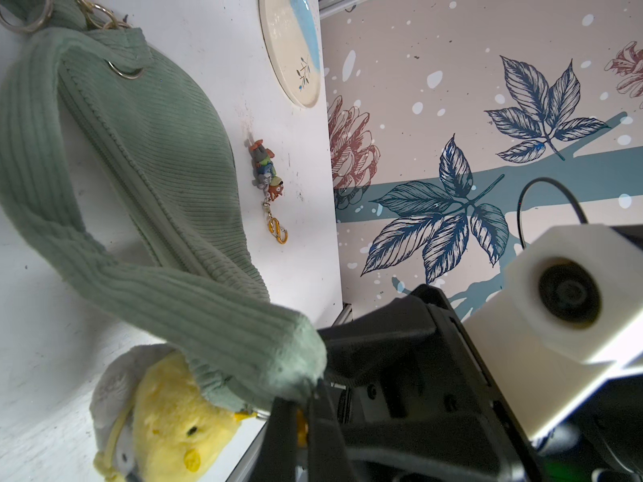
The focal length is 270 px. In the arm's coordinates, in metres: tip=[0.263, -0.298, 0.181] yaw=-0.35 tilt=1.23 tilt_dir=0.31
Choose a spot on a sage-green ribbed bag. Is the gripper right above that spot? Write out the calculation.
Sage-green ribbed bag: at (149, 121)
Where the gripper would land: (50, 343)
Error right in the picture ~ 0.039 m
Error up in the picture ~ 0.153 m
Picture right, in the arm's axes = (cos(yaw), sin(yaw)) = (cos(-0.35), sin(-0.35)) = (0.939, -0.343)
Picture up, in the arm's axes = (-sin(yaw), cos(yaw)) = (0.343, 0.939)
Move = error right * picture right + error up * picture up = 0.039 * (0.939, -0.343) + 0.153 * (0.343, 0.939) = (0.089, 0.130) m
New position = tip + move = (0.263, -0.298) + (0.089, 0.130) = (0.352, -0.168) m
Length of the move = sqrt(0.089**2 + 0.130**2) = 0.158 m
Lined up (within 0.02 m)? 0.158 >= 0.02, so no
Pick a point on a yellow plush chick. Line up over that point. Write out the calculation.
Yellow plush chick: at (184, 430)
Where the gripper would land: (50, 343)
Error right in the picture ~ 0.011 m
Error up in the picture ~ -0.031 m
Picture right, in the arm's axes = (cos(yaw), sin(yaw)) = (cos(-0.35), sin(-0.35)) = (0.939, -0.343)
Picture up, in the arm's axes = (-sin(yaw), cos(yaw)) = (0.343, 0.939)
Move = error right * picture right + error up * picture up = 0.011 * (0.939, -0.343) + (-0.031) * (0.343, 0.939) = (0.000, -0.033) m
New position = tip + move = (0.263, -0.298) + (0.000, -0.033) = (0.263, -0.331) m
Length of the move = sqrt(0.000**2 + (-0.033)**2) = 0.033 m
Lined up before moving (within 0.02 m)? 0.033 >= 0.02, so no
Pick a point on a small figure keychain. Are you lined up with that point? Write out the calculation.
Small figure keychain: at (269, 181)
Where the gripper would land: (50, 343)
Error right in the picture ~ 0.216 m
Error up in the picture ~ 0.162 m
Picture right, in the arm's axes = (cos(yaw), sin(yaw)) = (cos(-0.35), sin(-0.35)) = (0.939, -0.343)
Picture up, in the arm's axes = (-sin(yaw), cos(yaw)) = (0.343, 0.939)
Move = error right * picture right + error up * picture up = 0.216 * (0.939, -0.343) + 0.162 * (0.343, 0.939) = (0.258, 0.078) m
New position = tip + move = (0.263, -0.298) + (0.258, 0.078) = (0.521, -0.220) m
Length of the move = sqrt(0.258**2 + 0.078**2) = 0.270 m
Lined up (within 0.02 m)? 0.270 >= 0.02, so no
